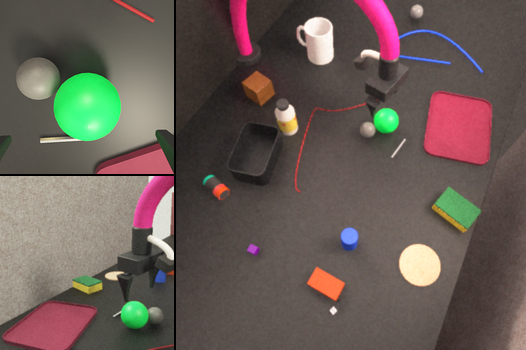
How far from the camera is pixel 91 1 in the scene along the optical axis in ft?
0.51

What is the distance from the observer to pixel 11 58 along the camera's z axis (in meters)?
0.18

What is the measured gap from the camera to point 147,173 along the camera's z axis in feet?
0.81

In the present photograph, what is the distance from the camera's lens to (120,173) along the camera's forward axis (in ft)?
0.82

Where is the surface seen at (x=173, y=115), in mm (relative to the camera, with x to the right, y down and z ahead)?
(110, 36, 205)

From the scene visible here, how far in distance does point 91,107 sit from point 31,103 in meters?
0.10

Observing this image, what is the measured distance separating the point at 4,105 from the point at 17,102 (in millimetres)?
18

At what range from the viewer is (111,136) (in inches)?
8.80

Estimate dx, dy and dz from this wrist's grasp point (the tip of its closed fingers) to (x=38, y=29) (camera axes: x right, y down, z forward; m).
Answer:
(-0.047, -0.090, 0.064)

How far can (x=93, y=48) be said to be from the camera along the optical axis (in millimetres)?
174

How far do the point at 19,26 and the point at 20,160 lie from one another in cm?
19.4

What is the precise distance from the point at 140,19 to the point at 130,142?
0.16m

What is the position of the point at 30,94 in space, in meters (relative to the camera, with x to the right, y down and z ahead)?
(-0.053, 0.007, 0.154)

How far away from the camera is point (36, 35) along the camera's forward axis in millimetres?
171

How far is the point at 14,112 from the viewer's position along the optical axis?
213mm

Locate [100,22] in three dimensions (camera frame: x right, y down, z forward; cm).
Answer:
(1.4, -6.5, 16.3)

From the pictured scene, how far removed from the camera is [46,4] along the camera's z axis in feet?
0.52

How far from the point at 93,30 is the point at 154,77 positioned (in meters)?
0.09

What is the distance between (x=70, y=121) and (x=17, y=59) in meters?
0.10
